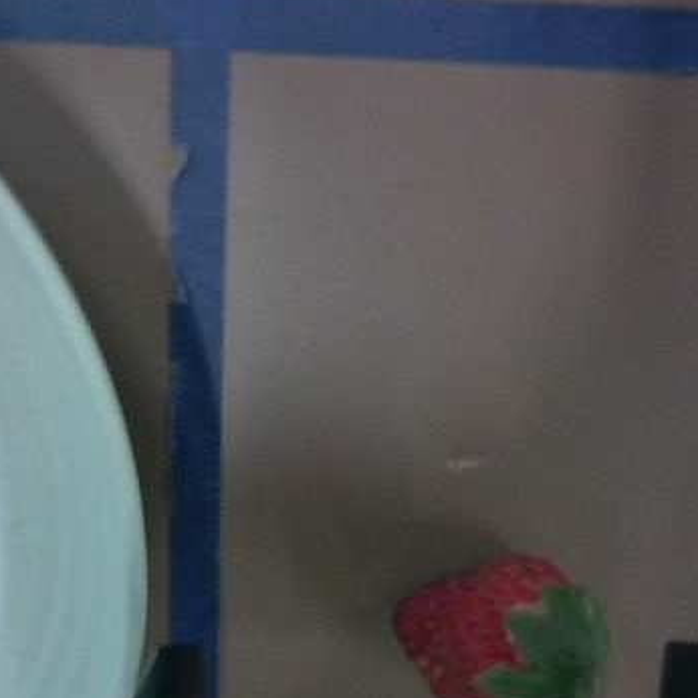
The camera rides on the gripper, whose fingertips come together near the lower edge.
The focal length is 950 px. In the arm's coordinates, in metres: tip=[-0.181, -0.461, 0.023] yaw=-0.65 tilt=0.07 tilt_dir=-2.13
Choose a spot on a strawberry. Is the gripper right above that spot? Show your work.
Strawberry: at (507, 640)
Spot straight below the gripper: (431, 679)
Gap right in the image ≈ 0.012 m
Gap up in the image ≈ 0.009 m
Image right, in the arm's axes = (cos(yaw), sin(yaw)) = (cos(-0.65), sin(-0.65)) = (0.796, -0.605)
Image up, in the arm's axes = (-sin(yaw), cos(yaw)) = (0.605, 0.796)
Move = gap right × image right + gap up × image up = 0.012 × (0.796, -0.605) + 0.009 × (0.605, 0.796) = (0.015, 0.000) m
Goal = tip + move = (-0.181, -0.461) + (0.015, 0.000) = (-0.166, -0.461) m
Distance to move = √(0.015² + 0.000²) = 0.015 m
Lined up (within 0.02 m)? 0.015 < 0.02, so yes
